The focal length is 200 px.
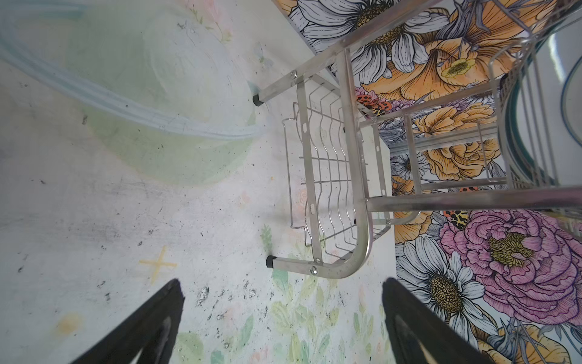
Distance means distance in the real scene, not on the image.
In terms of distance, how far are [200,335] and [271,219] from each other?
0.493 ft

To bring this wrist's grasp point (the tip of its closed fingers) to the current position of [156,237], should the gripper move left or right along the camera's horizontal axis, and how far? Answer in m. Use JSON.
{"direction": "left", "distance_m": 0.122}

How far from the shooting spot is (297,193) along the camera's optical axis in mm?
362

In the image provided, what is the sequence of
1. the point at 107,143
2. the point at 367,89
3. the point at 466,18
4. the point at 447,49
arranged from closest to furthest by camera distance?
the point at 107,143 → the point at 466,18 → the point at 447,49 → the point at 367,89

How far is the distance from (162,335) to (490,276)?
0.91m

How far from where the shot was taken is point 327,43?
0.49 meters

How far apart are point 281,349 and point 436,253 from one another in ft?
2.32

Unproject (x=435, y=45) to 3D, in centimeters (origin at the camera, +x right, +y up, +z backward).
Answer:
(34.9, 28.3, -47.0)

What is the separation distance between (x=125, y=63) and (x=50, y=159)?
101 millimetres

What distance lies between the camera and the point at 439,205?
16.1 cm

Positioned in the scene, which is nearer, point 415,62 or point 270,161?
point 270,161

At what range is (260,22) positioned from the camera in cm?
34.5

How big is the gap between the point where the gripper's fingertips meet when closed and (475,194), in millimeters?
154

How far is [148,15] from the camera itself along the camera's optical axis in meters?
0.21

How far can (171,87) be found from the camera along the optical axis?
8.76 inches

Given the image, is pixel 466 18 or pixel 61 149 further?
pixel 466 18

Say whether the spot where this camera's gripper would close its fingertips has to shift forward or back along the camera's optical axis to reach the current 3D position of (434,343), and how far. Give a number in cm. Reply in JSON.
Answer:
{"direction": "back", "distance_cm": 2.7}

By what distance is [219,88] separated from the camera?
26.9 cm

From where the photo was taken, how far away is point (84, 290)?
0.15 m

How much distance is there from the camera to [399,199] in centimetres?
17.7

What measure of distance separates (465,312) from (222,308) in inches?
31.99

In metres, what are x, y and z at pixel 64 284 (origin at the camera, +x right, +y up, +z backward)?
(-0.160, -0.074, -0.148)

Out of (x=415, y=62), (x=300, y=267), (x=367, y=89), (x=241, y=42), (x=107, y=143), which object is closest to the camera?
(x=107, y=143)

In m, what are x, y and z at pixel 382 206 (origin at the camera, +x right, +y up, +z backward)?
(0.089, -0.026, -0.187)

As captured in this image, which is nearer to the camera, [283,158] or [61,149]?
[61,149]

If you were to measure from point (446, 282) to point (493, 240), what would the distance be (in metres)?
0.19

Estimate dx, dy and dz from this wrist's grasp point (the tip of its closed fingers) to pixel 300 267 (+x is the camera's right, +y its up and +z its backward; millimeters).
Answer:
(19, -55, -155)
